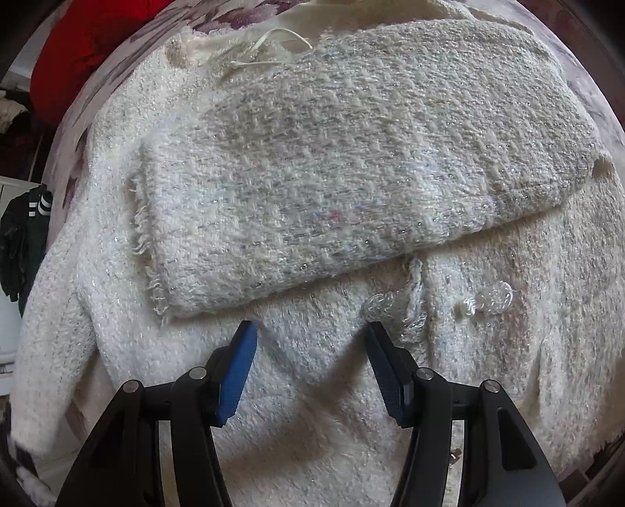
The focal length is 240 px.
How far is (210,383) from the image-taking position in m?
0.065

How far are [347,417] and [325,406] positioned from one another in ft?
0.046

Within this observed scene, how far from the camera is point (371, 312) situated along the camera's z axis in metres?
0.110

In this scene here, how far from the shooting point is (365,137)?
0.372 feet

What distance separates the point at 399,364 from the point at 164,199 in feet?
0.513

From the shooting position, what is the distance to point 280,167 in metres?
0.120

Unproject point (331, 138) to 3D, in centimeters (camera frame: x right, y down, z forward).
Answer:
(1.1, -6.9, 11.7)

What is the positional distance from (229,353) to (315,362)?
0.045 meters

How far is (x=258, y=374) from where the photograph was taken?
0.119m

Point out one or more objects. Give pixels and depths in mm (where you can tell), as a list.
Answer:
- white ribbon (281, 29)
- white fuzzy sweater (305, 394): 115 mm

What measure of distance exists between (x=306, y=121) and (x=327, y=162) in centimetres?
3.3

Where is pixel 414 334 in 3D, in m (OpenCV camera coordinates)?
(0.050, 0.034, 0.106)

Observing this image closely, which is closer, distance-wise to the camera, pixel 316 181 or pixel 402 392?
pixel 402 392

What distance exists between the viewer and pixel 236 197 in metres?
0.124

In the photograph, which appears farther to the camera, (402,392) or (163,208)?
(163,208)

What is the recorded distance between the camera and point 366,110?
11.6 centimetres

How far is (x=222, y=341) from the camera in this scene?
11.8 cm
